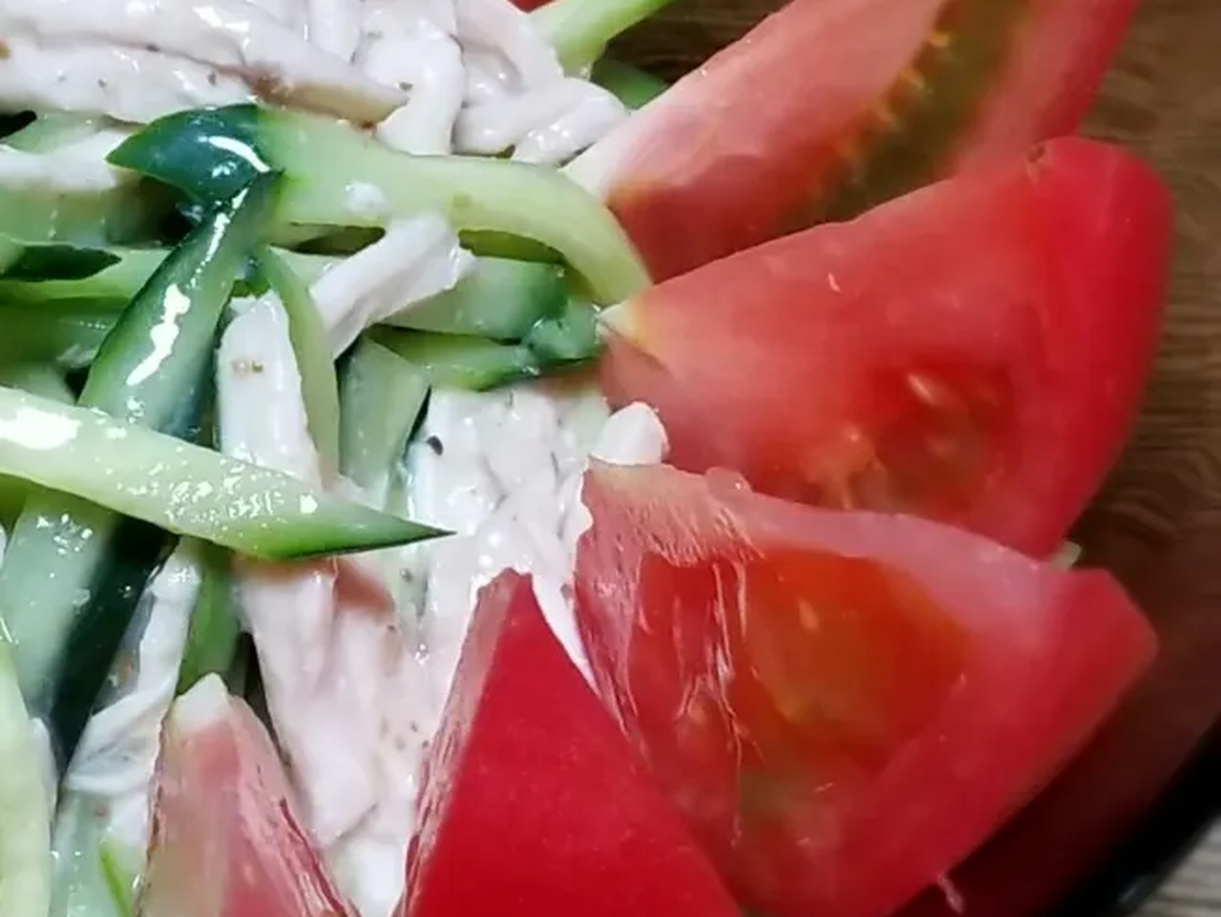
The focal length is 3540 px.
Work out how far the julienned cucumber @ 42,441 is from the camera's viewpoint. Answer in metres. roughly 0.259 metres
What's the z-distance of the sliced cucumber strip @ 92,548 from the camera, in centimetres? roughly 25.9 centimetres
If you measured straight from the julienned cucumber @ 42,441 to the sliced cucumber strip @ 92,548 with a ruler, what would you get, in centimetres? roughly 0.9 centimetres
